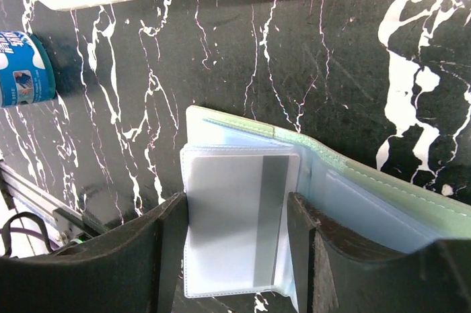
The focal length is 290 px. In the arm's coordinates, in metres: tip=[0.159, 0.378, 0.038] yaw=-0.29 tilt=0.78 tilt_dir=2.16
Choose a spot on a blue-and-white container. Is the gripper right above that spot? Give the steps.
Blue-and-white container: at (11, 80)
Where the gripper would land: (236, 198)
Offset right in the picture ≈ -0.230 m
Offset up in the picture ≈ 0.044 m
Picture right, in the arm's axes = (cos(yaw), sin(yaw)) = (cos(-0.29), sin(-0.29)) = (0.958, -0.286)
Picture up, in the arm's axes = (-sin(yaw), cos(yaw)) = (0.286, 0.958)
Move = offset right * picture right + offset up * picture up = -0.230 * (0.958, -0.286) + 0.044 * (0.286, 0.958) = (-0.208, 0.108) m
New position = tip + move = (0.159, 0.378) + (-0.208, 0.108) = (-0.049, 0.486) m
Distance to move = sqrt((-0.208)^2 + 0.108^2) = 0.234 m
Lined up (within 0.02 m)? 0.234 >= 0.02, so no
